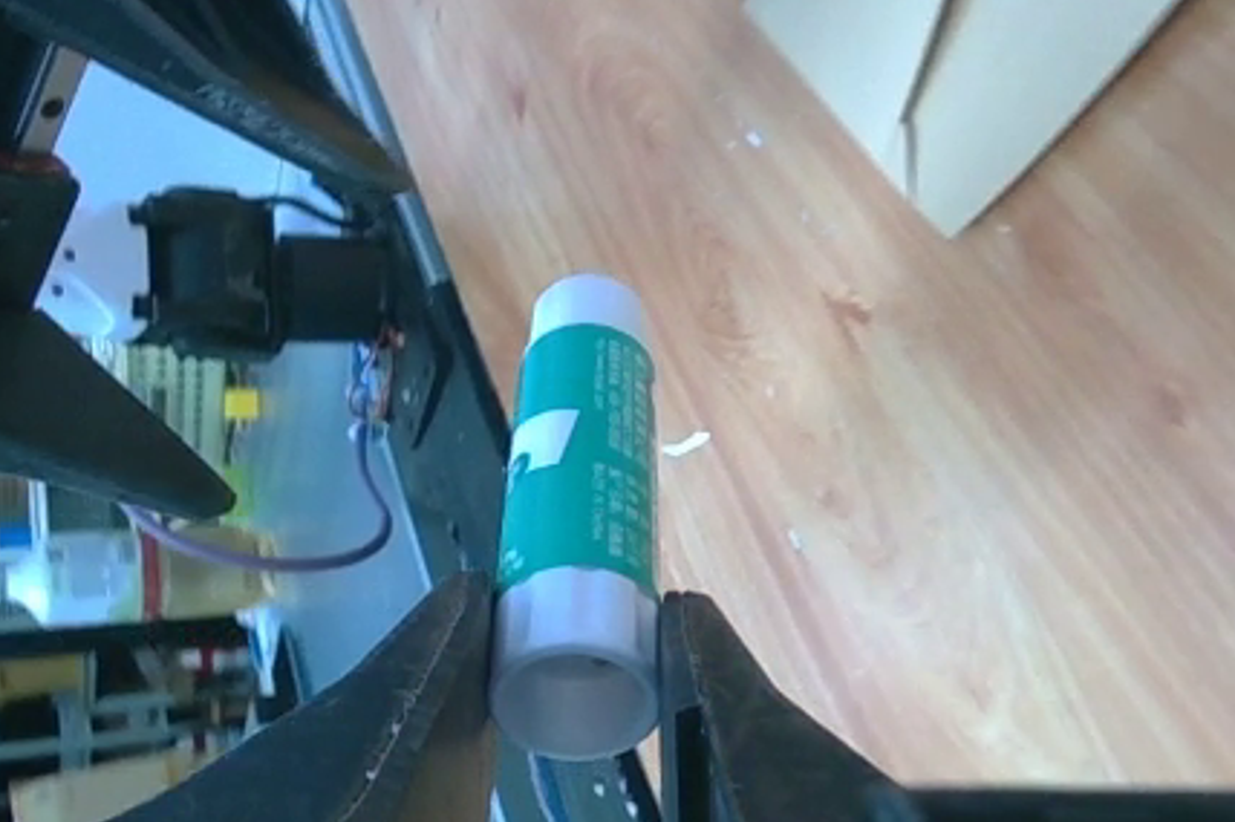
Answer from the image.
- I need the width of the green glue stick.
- 1.8 centimeters
